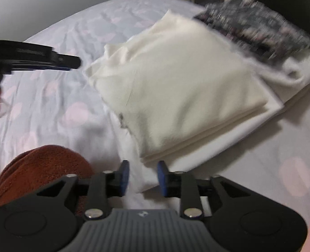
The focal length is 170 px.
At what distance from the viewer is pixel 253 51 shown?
23.9cm

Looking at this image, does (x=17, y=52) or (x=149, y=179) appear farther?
(x=149, y=179)

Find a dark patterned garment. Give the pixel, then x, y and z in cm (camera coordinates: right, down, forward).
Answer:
(257, 29), at (19.9, -18.2, 23.7)

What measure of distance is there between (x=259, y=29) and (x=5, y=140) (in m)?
0.66

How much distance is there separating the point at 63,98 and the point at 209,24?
0.39 m

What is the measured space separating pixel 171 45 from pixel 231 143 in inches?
7.52

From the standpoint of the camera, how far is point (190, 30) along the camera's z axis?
0.909 feet

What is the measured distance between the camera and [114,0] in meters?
0.99

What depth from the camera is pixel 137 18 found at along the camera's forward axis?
0.61m

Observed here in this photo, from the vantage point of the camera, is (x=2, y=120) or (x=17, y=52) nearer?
(x=17, y=52)

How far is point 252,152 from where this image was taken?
0.829 feet

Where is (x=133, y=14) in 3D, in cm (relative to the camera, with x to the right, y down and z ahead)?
(-8.9, -51.8, 65.4)

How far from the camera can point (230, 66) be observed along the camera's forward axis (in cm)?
22.9

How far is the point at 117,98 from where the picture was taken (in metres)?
0.22

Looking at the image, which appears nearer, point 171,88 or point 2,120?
point 171,88

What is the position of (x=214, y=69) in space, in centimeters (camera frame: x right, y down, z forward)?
(8.8, -8.2, 22.9)

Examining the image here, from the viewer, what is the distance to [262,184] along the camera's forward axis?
220 mm

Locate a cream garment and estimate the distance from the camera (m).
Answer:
(181, 89), 0.222 m

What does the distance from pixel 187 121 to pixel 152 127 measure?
0.152 feet
